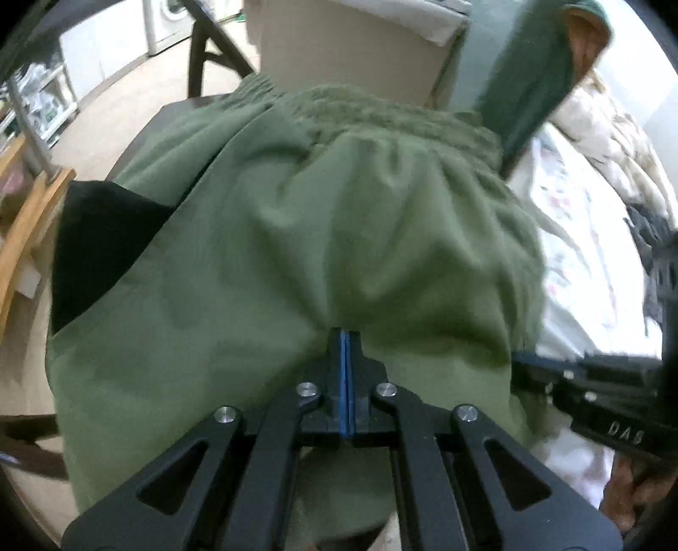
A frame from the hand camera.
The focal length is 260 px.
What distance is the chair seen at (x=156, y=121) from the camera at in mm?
200
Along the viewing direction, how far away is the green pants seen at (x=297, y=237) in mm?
116
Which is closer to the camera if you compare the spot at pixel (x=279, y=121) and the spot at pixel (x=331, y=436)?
spot at pixel (x=331, y=436)
